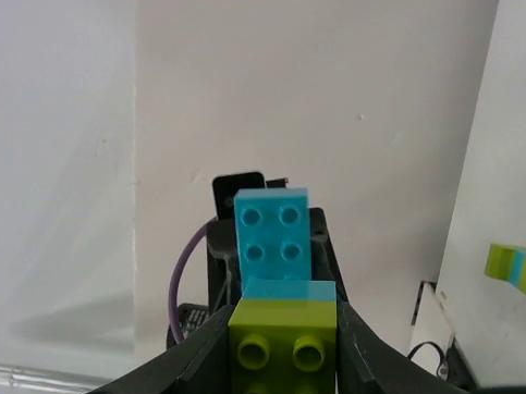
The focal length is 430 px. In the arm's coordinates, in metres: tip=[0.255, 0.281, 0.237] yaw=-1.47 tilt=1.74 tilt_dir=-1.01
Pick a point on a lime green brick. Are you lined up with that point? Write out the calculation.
Lime green brick: pixel (500, 260)
Spot straight below the gripper: right of the picture
Gap right in the picture ≈ 0.106 m (measured parallel to the ground, though from here the point appears left of the landing spot)
Gap up in the picture ≈ 0.235 m
Picture right, in the arm's axes = (cos(yaw), sin(yaw)) = (cos(-1.47), sin(-1.47)) = (0.101, -0.995)
Picture up, in the arm's axes = (-sin(yaw), cos(yaw)) = (0.995, 0.101)
Move = gap right × picture right + gap up × picture up = 0.106 × (0.101, -0.995) + 0.235 × (0.995, 0.101) = (0.245, -0.082) m
Target = tip + move = (0.255, 0.281) + (0.245, -0.082) = (0.500, 0.199) m
Length of the move = √(0.245² + (-0.082)²) = 0.258 m
Lined up (within 0.02 m)? 0.258 ≥ 0.02, so no
